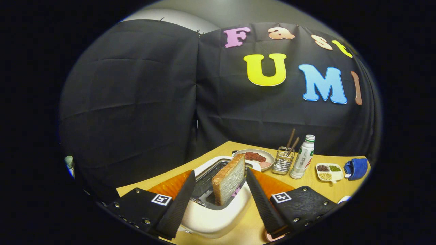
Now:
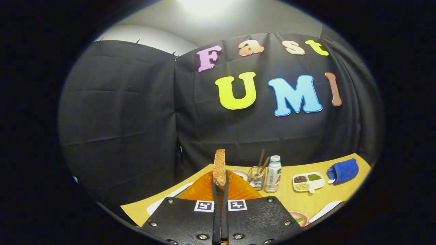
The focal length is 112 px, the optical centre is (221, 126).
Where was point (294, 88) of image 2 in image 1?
[323, 77]
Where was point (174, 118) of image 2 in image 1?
[194, 90]
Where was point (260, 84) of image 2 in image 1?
[290, 67]
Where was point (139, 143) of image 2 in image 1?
[154, 113]
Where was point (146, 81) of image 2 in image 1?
[168, 52]
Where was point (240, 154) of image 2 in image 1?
[263, 134]
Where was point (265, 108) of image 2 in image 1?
[293, 90]
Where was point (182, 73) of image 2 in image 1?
[207, 48]
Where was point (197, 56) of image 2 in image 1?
[224, 34]
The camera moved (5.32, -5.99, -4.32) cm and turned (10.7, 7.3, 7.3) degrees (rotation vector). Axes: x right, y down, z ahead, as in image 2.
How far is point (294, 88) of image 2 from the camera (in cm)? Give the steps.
In image 1: (323, 77)
Lens distortion: too large to triangulate
Depth by eye ~ 58.4 cm
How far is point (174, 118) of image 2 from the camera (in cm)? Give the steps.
In image 1: (194, 90)
Lens distortion: too large to triangulate
Depth by eye ~ 97.1 cm
